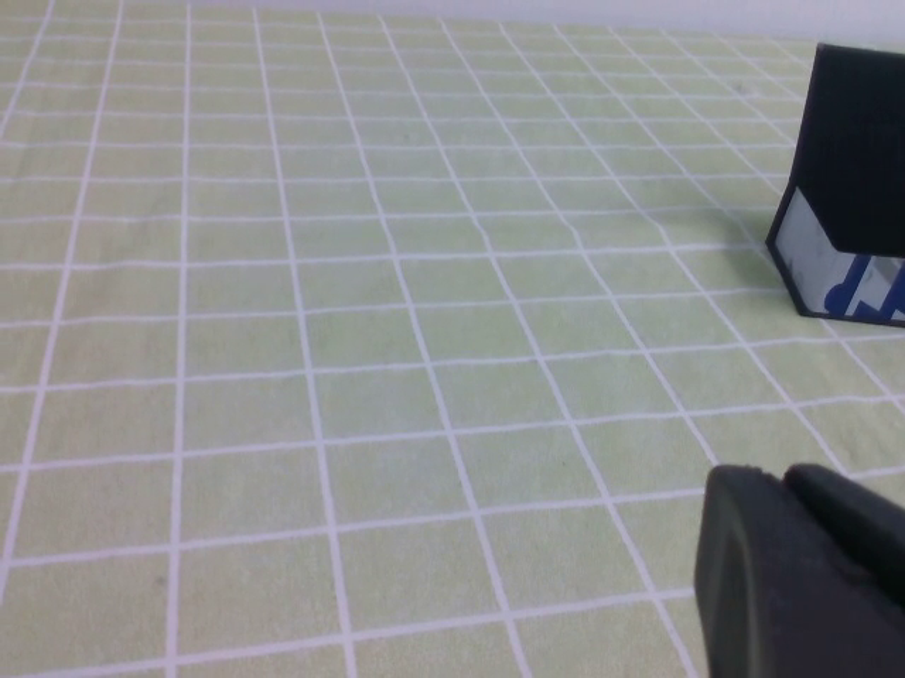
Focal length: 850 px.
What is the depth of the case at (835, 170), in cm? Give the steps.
Real span: about 13.1 cm
Edge pixels: (835, 45), (835, 318)
Span in the image = 318 - 45 = 273 px
Depth = focal length * real span / span in the image = 850 * 13.1 / 273 = 40.8 cm
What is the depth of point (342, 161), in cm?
49.7
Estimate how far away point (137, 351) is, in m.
0.345
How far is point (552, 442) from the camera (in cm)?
32.6
